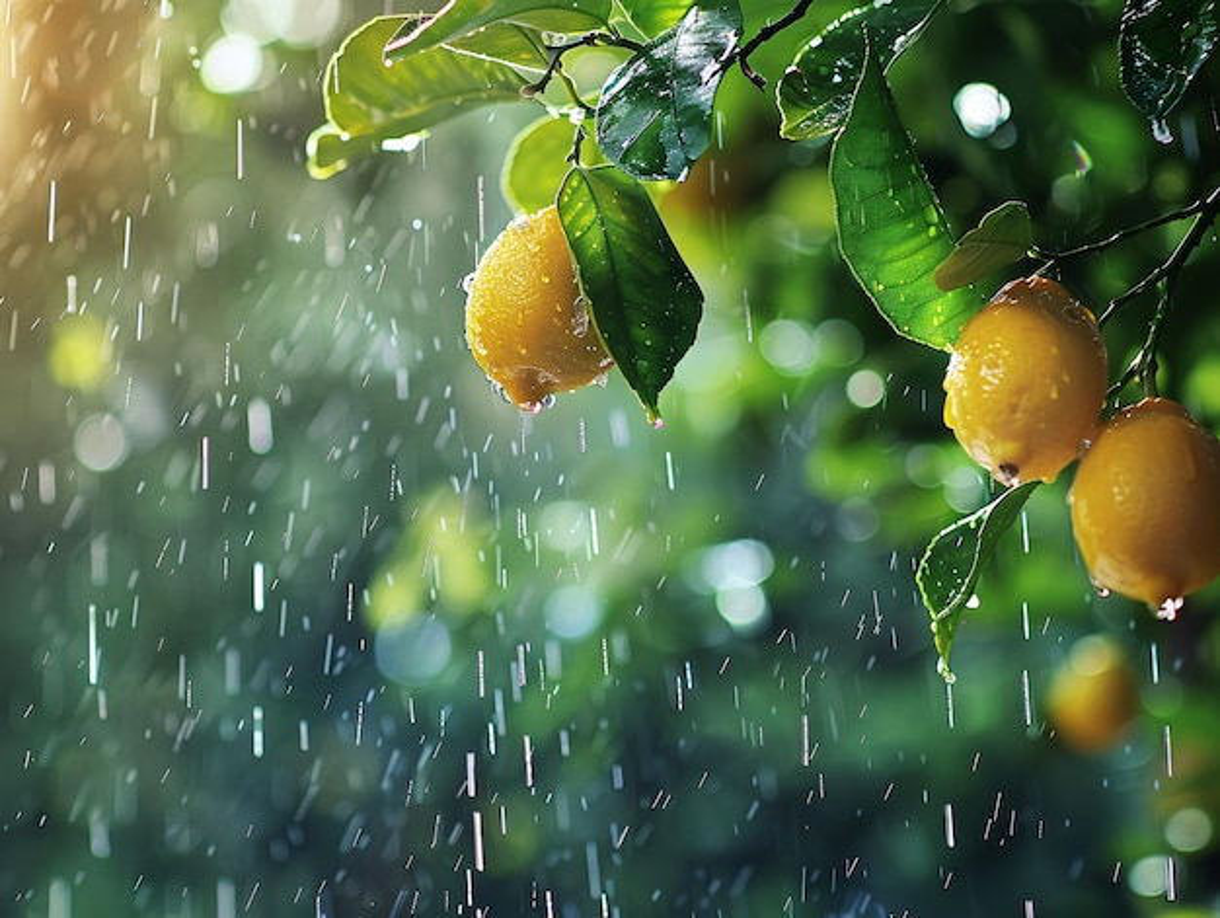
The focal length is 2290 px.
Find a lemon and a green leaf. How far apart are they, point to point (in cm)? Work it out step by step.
Lemon: at (1150, 505), depth ≈ 79.4 cm
Green leaf: at (893, 219), depth ≈ 80.1 cm
Gap in the image plane ≈ 13.3 cm
Depth gap = 80.1 - 79.4 = 0.7 cm
Total distance = √(gap in the image plane² + depth gap²) = √(13.3² + 0.7²) = 13.3 cm
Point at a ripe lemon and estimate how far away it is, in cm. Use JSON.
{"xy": [1026, 381], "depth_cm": 78.5}
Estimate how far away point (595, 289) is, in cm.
80.8
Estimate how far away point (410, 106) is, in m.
0.91
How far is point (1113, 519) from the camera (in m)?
0.80
